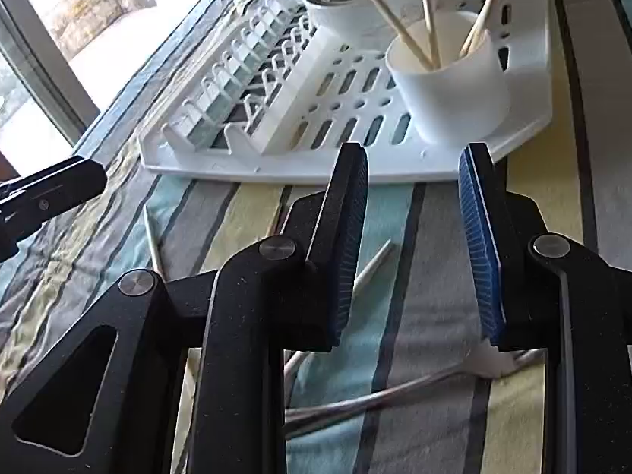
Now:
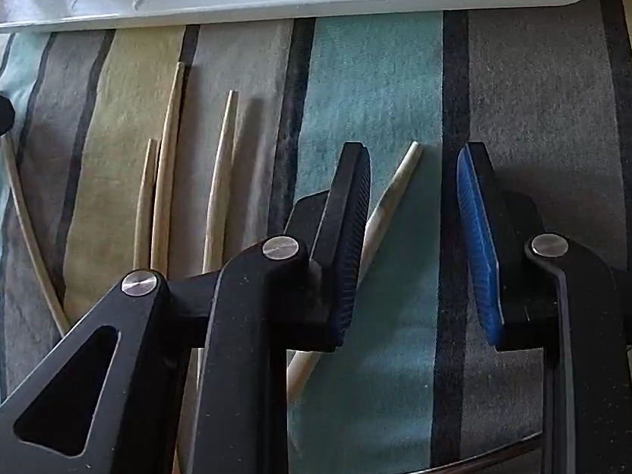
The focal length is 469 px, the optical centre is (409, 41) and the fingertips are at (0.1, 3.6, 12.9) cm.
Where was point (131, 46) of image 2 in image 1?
[250, 192]
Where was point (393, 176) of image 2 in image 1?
[375, 256]
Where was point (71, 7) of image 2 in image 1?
[210, 167]
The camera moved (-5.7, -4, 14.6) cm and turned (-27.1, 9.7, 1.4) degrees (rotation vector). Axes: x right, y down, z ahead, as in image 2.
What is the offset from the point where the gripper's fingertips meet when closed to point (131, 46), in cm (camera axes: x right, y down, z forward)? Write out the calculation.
Match in image 1: (250, 192)
Lens distortion: too large to triangulate
Depth by eye: about 17.4 cm
Right of the camera: about -11.8 cm
Down from the camera: about 0.2 cm
Offset = (right, down, depth) - fingertips = (-11.8, 0.2, 17.4) - (0.1, 3.6, 12.9) = (-11.9, -3.4, 4.5) cm
Between the fingers? no
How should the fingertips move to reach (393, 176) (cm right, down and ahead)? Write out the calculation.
Match in image 1: (375, 256)
Lens distortion: too large to triangulate
Depth by eye: about 12.9 cm
Right of the camera = (x - centre x) * depth / focal length = (393 - 409) * 12.9 / 469 = -0.4 cm
Down from the camera = (y - centre y) * depth / focal length = (176 - 41) * 12.9 / 469 = 3.7 cm
Offset = (right, down, depth) - fingertips = (-0.4, 3.7, 12.9) - (0.1, 3.6, 12.9) = (-0.5, 0.1, 0.0) cm
Between the fingers? yes
